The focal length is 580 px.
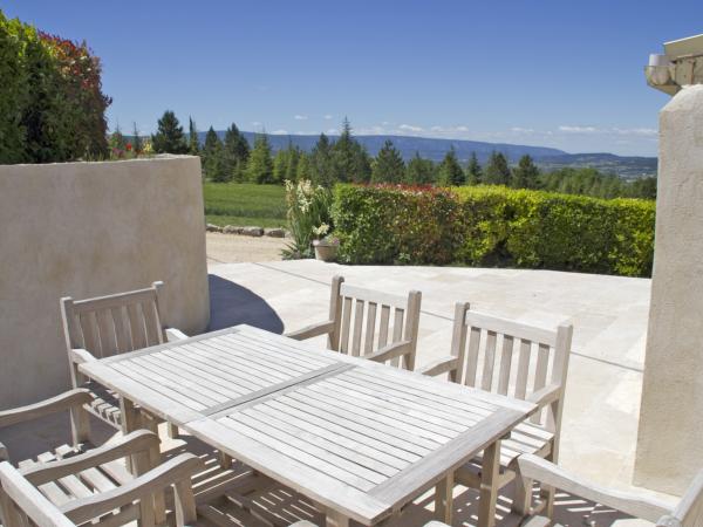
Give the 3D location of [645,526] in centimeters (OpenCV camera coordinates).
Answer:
(138, 123, 274)

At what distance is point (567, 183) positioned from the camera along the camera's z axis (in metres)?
59.7

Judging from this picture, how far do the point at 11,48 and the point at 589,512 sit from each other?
501 cm

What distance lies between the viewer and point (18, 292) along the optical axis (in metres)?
3.95

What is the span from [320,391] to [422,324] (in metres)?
3.88

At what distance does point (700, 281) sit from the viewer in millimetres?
2770

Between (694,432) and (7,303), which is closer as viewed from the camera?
(694,432)

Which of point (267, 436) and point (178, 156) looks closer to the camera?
point (267, 436)

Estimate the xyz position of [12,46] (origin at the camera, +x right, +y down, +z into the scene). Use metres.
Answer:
(-2.61, -1.67, 4.50)

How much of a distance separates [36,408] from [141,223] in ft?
8.48

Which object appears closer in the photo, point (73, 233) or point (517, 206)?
point (73, 233)

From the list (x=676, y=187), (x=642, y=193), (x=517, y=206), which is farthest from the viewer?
(x=642, y=193)

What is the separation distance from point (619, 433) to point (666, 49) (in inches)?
104

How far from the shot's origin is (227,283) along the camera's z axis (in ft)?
26.4

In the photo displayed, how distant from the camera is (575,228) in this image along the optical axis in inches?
396

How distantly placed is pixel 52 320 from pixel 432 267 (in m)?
6.49

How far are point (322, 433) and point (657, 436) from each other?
2.00 m

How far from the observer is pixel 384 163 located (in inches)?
1905

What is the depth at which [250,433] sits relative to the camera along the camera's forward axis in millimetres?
1997

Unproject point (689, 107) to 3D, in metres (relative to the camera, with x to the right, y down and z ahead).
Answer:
(1.56, -0.72, 2.70)

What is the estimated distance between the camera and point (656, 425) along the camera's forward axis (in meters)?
3.03

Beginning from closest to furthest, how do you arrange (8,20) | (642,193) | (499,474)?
(499,474), (8,20), (642,193)

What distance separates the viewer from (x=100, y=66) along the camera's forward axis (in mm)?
5660
